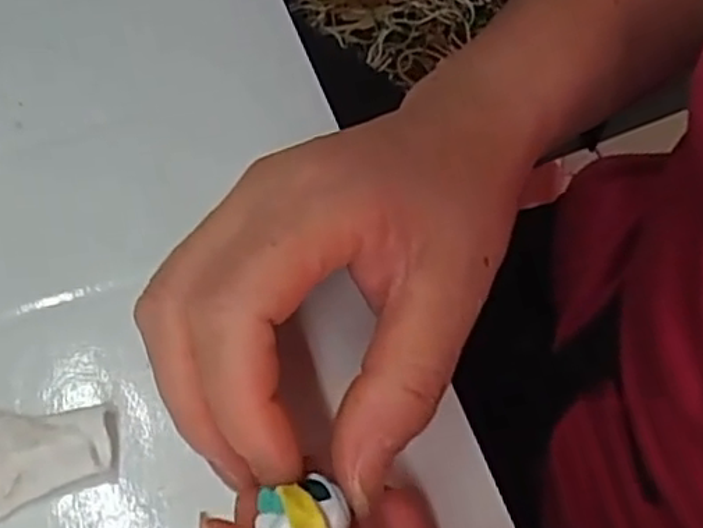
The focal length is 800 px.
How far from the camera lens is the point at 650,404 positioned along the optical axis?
1.065 ft

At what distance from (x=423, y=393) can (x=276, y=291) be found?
4.4cm

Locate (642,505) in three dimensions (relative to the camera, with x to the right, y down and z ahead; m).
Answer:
(0.112, 0.093, 0.338)

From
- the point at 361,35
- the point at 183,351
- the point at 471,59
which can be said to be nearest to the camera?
the point at 183,351

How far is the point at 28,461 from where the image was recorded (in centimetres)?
22.7

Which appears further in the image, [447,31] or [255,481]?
[447,31]

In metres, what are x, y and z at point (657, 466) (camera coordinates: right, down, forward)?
(0.115, 0.076, 0.331)

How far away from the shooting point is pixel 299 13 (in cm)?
64.0

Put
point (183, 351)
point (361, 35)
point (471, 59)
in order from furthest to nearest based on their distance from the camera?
1. point (361, 35)
2. point (471, 59)
3. point (183, 351)

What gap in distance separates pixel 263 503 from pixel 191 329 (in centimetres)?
4.1

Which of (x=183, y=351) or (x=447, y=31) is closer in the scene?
(x=183, y=351)

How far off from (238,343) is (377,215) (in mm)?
47

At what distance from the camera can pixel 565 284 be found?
0.390 m

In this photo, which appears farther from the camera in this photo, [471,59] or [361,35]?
[361,35]

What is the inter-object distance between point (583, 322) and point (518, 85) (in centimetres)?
16.2

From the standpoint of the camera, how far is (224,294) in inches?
7.01

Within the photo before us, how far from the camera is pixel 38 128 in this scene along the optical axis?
28.0 cm

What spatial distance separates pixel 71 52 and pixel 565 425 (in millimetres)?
254

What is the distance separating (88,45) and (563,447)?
255 millimetres

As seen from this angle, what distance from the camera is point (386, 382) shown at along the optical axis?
0.194 metres

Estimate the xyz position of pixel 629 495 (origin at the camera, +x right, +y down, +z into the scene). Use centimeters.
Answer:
(10.8, 9.0, 34.2)

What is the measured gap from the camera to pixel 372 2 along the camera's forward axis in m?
0.651

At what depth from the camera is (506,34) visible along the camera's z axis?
281 mm
